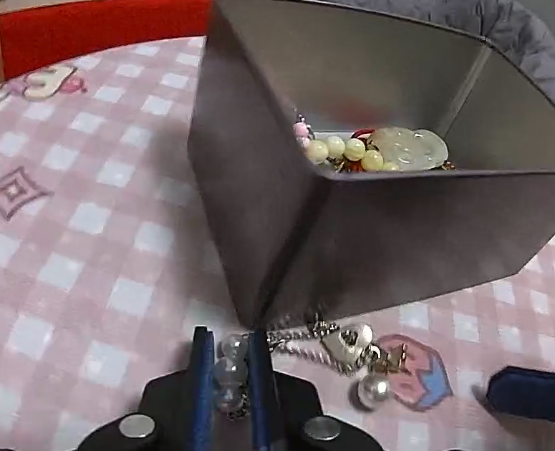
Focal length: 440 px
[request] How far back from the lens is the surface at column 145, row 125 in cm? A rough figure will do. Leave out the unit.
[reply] 18
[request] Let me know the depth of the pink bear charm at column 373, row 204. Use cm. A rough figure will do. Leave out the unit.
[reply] Not visible.
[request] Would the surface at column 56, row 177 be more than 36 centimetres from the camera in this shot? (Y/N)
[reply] N.
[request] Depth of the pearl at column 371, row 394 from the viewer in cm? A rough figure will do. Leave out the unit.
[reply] 13
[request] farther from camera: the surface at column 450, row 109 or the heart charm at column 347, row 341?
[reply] surface at column 450, row 109
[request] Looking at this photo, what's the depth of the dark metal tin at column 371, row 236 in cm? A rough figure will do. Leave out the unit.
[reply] 11
